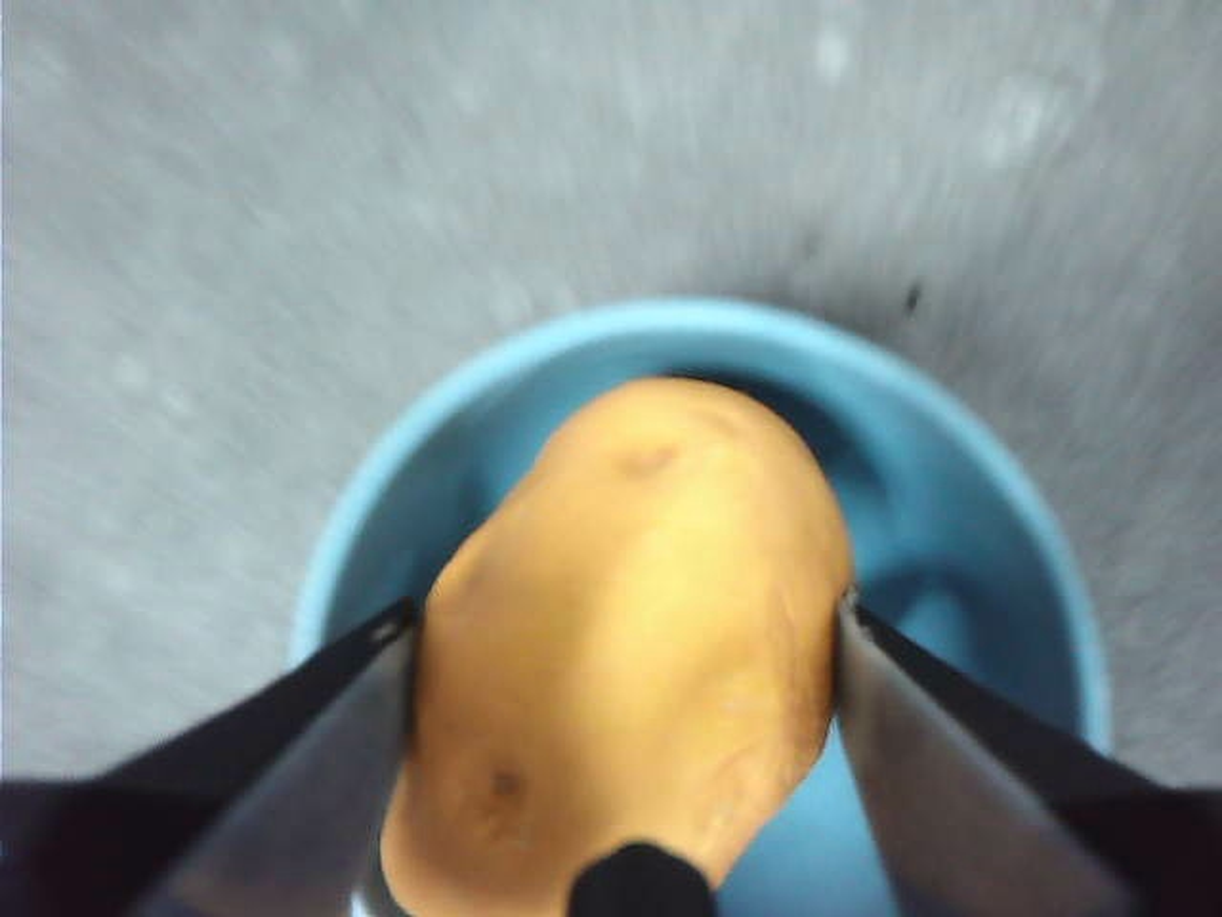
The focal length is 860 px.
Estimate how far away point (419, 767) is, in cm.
11.0
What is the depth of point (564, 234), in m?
0.194
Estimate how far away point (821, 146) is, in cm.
18.7
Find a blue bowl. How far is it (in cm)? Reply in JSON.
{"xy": [965, 562], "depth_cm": 14.9}
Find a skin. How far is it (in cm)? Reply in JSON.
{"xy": [625, 658], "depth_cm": 10.1}
